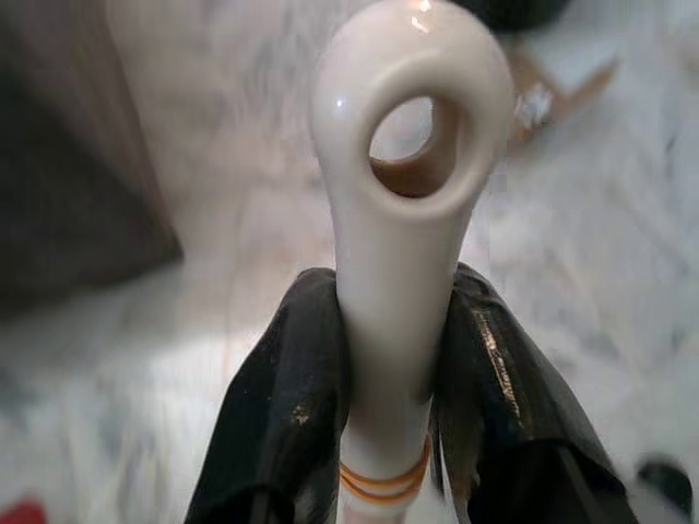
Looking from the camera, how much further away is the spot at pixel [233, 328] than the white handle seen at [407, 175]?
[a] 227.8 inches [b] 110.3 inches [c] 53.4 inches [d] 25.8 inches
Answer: [d] 25.8 inches
